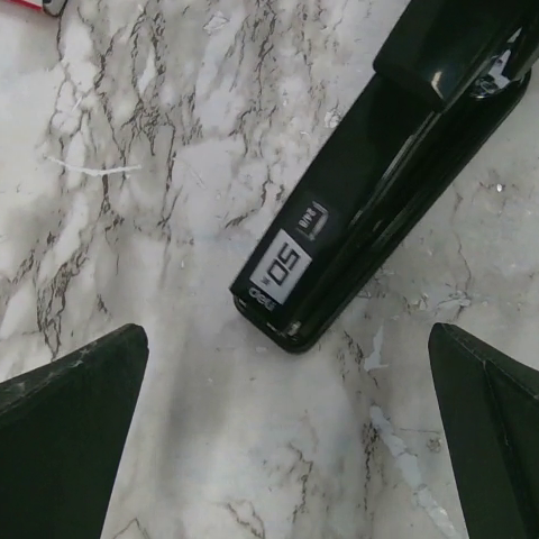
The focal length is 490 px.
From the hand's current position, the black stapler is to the right.
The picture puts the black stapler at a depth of 132 mm.
